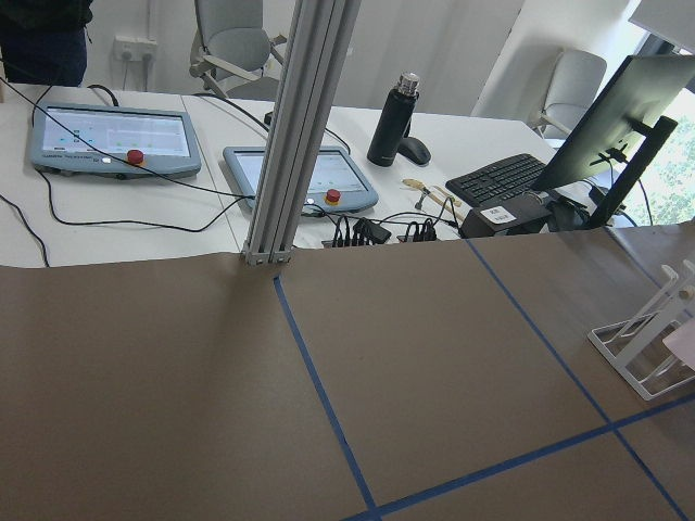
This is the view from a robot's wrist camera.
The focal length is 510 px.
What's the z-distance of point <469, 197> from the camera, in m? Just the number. 1.261
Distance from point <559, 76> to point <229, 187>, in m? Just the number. 1.931
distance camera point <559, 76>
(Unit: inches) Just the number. 92.3
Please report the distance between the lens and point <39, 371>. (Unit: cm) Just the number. 53.2
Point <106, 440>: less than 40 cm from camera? no
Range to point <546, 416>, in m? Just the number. 0.690
